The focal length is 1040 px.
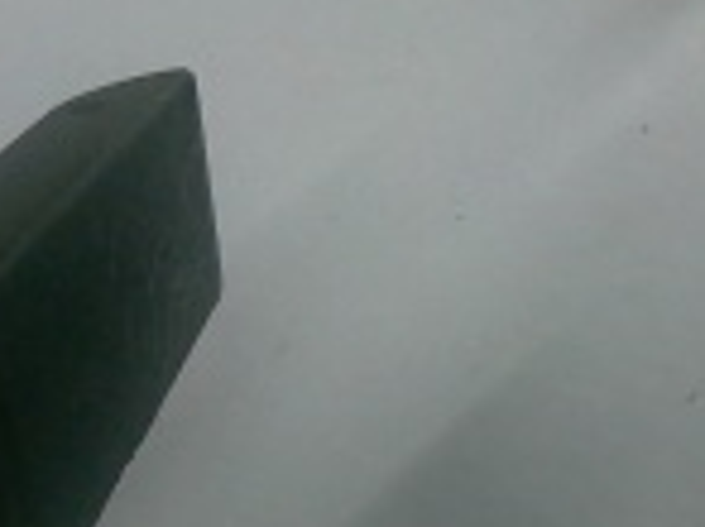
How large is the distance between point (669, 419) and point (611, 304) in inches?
0.64

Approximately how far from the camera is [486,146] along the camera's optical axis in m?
0.144

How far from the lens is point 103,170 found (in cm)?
8.5

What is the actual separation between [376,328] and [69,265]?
5.8 cm

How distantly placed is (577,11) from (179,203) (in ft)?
0.267

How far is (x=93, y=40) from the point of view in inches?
6.78

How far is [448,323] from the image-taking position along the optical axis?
0.131 m

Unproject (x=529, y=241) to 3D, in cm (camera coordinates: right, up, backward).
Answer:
(2.3, 0.3, -13.4)

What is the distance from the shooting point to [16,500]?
0.077 meters

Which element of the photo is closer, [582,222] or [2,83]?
[582,222]

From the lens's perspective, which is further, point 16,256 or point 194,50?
point 194,50

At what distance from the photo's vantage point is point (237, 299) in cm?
14.0

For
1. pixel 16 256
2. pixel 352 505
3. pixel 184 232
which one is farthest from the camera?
pixel 352 505

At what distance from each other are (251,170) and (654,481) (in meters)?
0.071

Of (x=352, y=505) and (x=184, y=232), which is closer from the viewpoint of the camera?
(x=184, y=232)

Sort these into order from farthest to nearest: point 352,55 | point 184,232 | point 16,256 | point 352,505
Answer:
point 352,55, point 352,505, point 184,232, point 16,256

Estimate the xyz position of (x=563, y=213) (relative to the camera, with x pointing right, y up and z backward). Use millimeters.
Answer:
(28, 7, -135)

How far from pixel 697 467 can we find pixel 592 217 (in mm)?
36

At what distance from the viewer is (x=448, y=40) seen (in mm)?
156

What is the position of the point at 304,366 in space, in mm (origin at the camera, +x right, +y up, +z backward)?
(-5, -12, -132)

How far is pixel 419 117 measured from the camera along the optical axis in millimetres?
149

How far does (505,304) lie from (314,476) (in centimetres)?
3.0

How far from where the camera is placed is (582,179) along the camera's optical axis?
0.137 metres
